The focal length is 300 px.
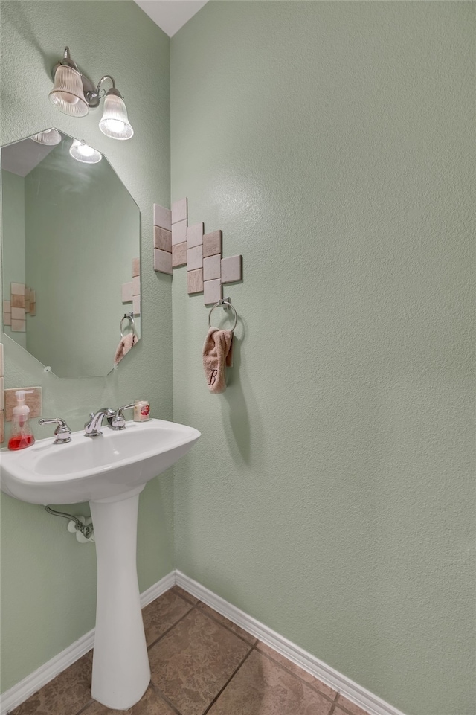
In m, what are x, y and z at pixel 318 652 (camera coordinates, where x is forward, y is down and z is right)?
(1.08, 1.05, 0.29)

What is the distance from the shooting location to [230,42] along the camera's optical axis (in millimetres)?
1283

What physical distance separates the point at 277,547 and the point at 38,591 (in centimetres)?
86

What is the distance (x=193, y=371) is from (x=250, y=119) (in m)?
1.08

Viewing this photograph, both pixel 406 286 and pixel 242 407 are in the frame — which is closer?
pixel 406 286

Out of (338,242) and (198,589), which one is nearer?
(338,242)

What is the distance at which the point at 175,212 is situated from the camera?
1.47 m

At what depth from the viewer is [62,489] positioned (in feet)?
2.51

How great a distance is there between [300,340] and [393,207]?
0.50 meters

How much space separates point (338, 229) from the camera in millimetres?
1013

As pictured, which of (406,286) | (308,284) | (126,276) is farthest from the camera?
(126,276)

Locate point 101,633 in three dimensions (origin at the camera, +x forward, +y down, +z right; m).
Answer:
(1.00, 0.91, -0.45)

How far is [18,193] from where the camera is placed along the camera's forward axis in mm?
1027

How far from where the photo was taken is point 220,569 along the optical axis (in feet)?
4.42

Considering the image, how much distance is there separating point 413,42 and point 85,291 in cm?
133

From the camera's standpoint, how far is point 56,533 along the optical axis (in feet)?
3.66

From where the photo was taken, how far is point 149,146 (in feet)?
4.64

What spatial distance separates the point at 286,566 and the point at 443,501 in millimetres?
627

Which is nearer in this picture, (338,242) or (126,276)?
(338,242)

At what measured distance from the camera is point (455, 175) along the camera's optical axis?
82cm

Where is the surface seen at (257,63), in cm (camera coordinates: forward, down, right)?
(120, -116, 8)

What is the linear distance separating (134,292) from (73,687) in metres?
1.46

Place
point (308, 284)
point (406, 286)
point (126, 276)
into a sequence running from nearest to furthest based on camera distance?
point (406, 286)
point (308, 284)
point (126, 276)
